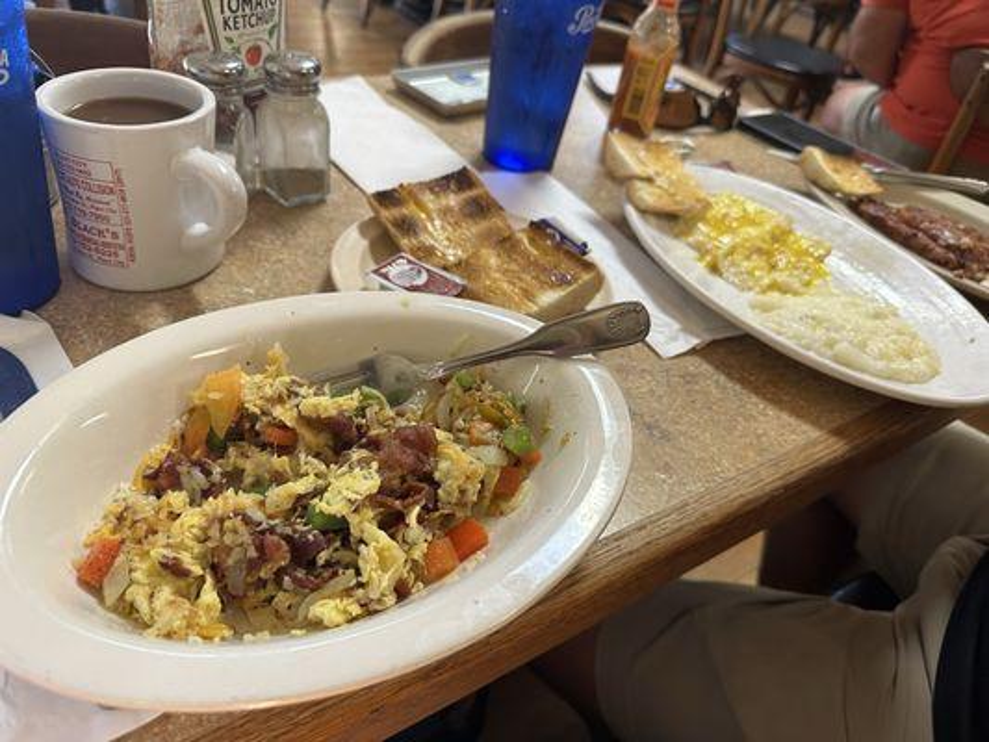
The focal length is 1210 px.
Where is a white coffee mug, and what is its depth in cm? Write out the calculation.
Position in the image: (141, 180)
Edges: (91, 71), (186, 282)
Size in pixels = √((186 - 91)² + (282 - 71)²) = 231 px
Physical size ≈ 10.9 cm
Distance = focal length · physical size / size in pixels = 1210 · 10.9 / 231 = 57.1 cm
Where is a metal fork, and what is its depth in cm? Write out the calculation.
Position in the image: (533, 344)
Edges: (329, 388), (648, 318)
Size in pixels = √((648 - 329)² + (388 - 318)²) = 327 px
Physical size ≈ 14.6 cm
Distance = focal length · physical size / size in pixels = 1210 · 14.6 / 327 = 54.0 cm
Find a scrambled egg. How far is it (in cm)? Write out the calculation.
Position in the image: (288, 509)
Edges: (80, 575), (526, 438)
Size in pixels = √((526 - 80)² + (575 - 438)²) = 467 px
Physical size ≈ 18.3 cm
Distance = focal length · physical size / size in pixels = 1210 · 18.3 / 467 = 47.4 cm
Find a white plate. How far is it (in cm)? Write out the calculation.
Position in the image: (383, 247)
Edges: (331, 255), (609, 284)
Size in pixels = √((609 - 331)² + (284 - 255)²) = 280 px
Physical size ≈ 14.9 cm
Distance = focal length · physical size / size in pixels = 1210 · 14.9 / 280 = 64.4 cm
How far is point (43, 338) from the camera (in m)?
0.55
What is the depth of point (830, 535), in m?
0.89
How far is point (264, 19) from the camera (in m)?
0.67
